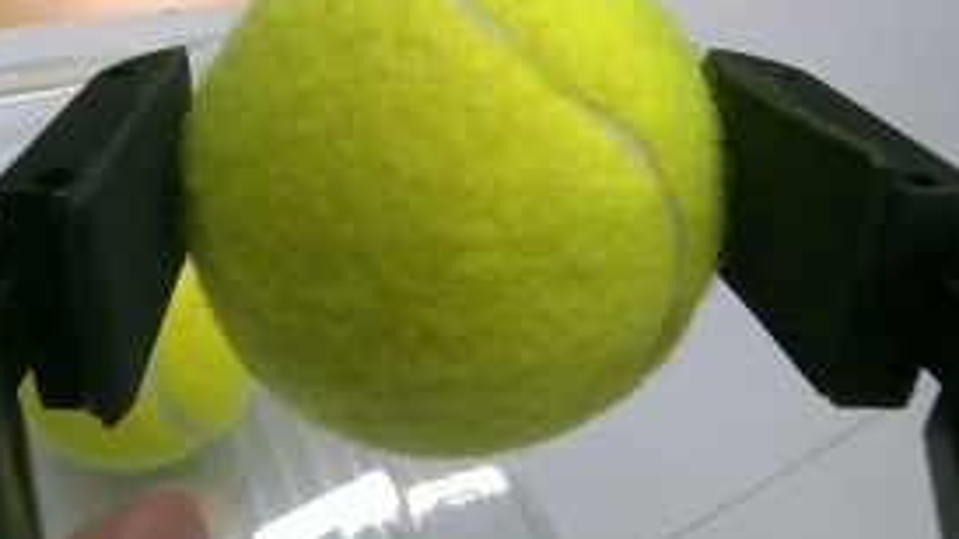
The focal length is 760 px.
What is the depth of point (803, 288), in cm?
8.5
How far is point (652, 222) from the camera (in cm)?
6.9
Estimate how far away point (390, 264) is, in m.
0.065
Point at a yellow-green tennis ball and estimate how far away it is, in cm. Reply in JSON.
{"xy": [453, 173], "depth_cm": 6.3}
